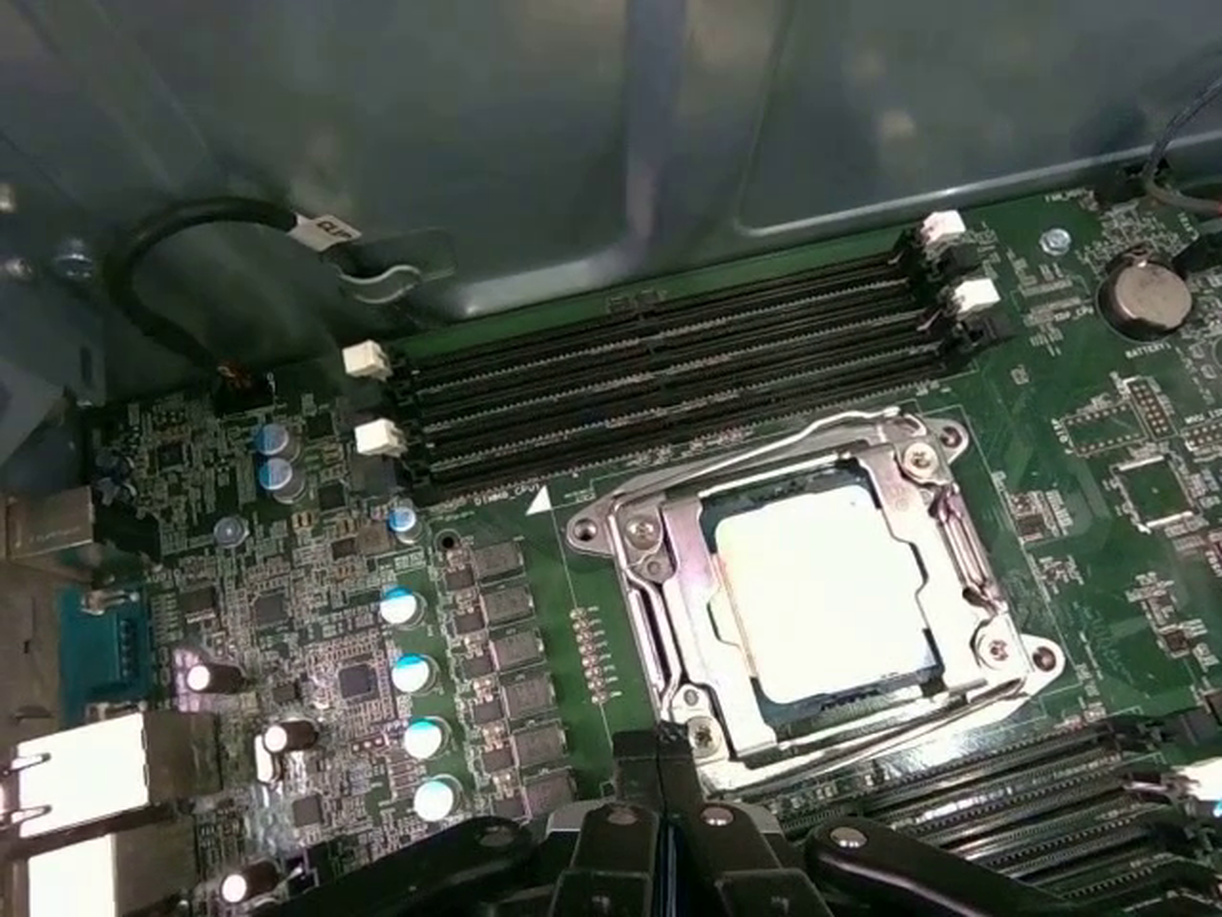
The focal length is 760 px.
- Depth of the cpu from the viewer? Roughly is fine.
- 17 cm
- Hey, how wide's the cpu? Roughly is fine.
- 4 cm
